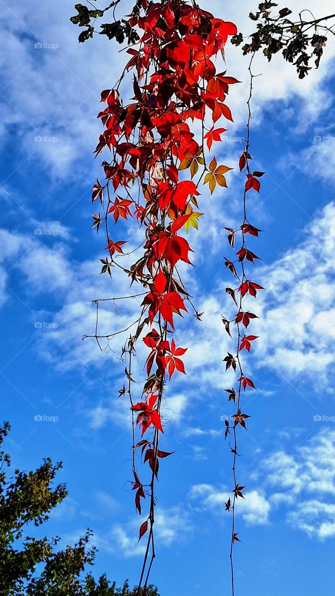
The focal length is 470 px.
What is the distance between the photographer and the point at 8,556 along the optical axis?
4980 mm

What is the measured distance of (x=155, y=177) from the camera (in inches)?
46.7

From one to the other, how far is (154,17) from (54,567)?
19.0 feet

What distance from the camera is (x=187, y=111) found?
1.02m

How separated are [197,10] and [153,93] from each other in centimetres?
23

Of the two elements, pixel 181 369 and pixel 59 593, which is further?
pixel 59 593

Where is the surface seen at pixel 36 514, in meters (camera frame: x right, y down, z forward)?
(-1.66, 2.74, 5.98)

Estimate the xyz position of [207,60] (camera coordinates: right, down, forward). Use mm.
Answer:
(83, -493, 980)

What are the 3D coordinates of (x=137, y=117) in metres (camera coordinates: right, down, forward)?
(-0.06, -0.37, 0.96)

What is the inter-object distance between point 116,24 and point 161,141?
50 centimetres

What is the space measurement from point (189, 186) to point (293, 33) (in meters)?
1.35

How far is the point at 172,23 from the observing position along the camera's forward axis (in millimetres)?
1071

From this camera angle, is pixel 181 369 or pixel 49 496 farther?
pixel 49 496

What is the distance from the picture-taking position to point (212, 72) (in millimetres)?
972

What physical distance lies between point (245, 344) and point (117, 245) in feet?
1.56

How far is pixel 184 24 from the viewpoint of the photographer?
3.30ft

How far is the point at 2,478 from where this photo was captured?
6227 millimetres

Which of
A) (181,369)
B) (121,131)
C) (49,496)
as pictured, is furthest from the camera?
(49,496)

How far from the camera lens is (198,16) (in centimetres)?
107

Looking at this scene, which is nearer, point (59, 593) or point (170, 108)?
point (170, 108)

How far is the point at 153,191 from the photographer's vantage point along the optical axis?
3.88 feet

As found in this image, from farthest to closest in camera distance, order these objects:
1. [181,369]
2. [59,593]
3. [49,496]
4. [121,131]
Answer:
[49,496] → [59,593] → [121,131] → [181,369]

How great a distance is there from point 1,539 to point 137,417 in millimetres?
5091
